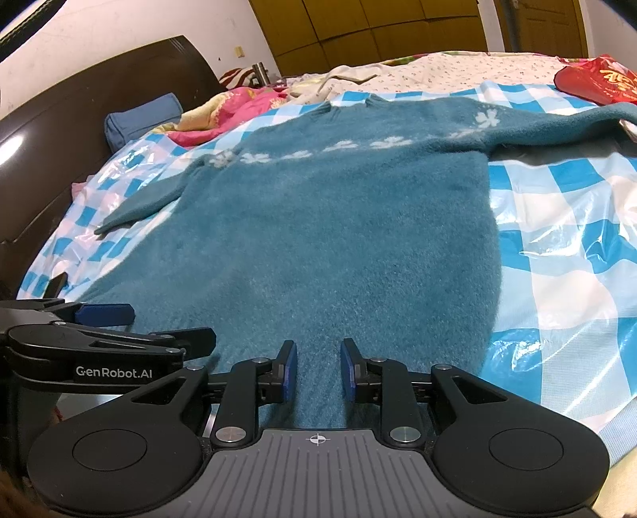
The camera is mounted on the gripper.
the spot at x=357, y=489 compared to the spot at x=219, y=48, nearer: The spot at x=357, y=489.
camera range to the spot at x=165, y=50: 104.7 centimetres.
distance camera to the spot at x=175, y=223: 38.9 centimetres.
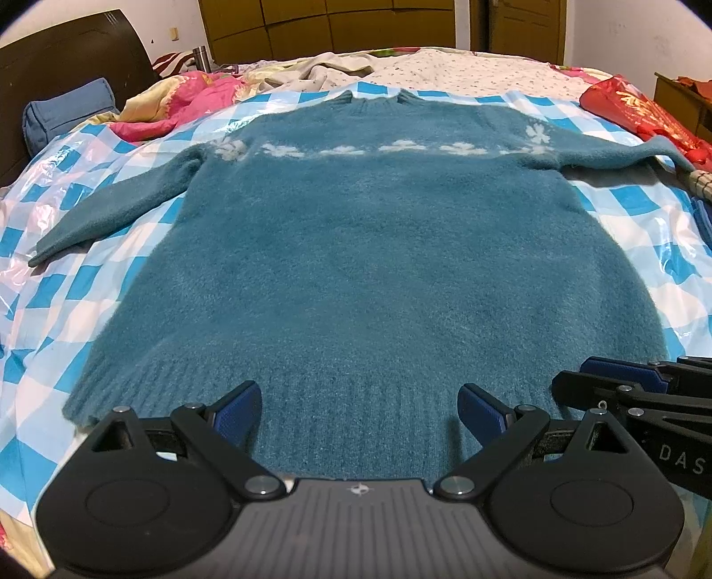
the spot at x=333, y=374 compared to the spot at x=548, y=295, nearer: The spot at x=333, y=374.
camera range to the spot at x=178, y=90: 64.1 centimetres.
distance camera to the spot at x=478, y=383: 16.9 centimetres.
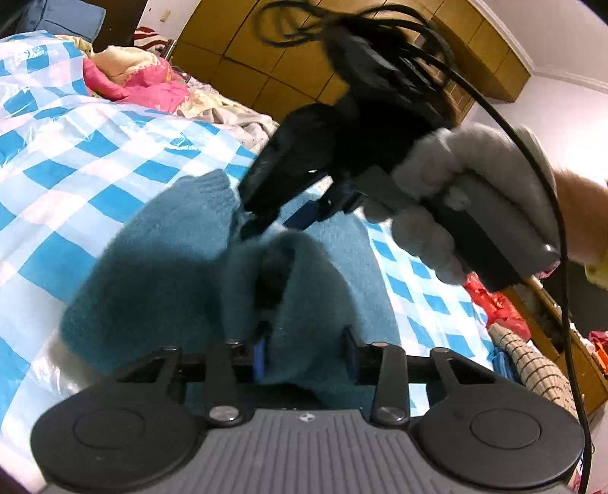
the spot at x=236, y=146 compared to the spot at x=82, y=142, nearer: The spot at x=82, y=142.
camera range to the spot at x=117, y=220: 23.5 centimetres.
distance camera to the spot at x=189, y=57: 166.6 centimetres.
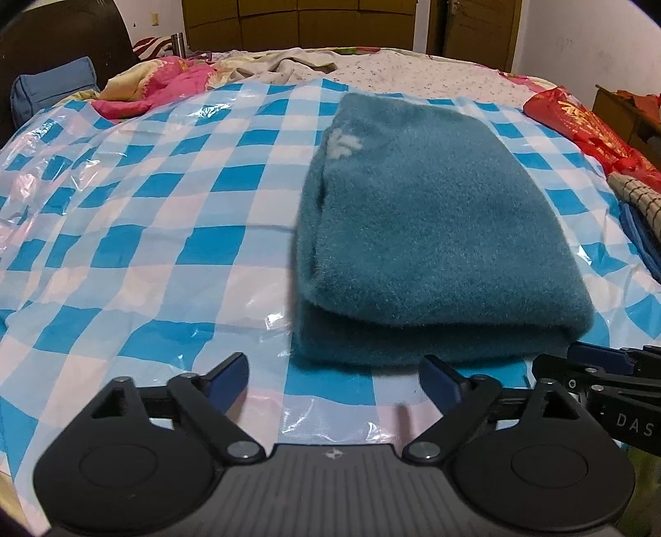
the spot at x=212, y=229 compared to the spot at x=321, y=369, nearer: The spot at x=321, y=369.
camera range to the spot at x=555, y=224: 19.7 centimetres.
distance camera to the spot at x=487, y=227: 19.7 centimetres.
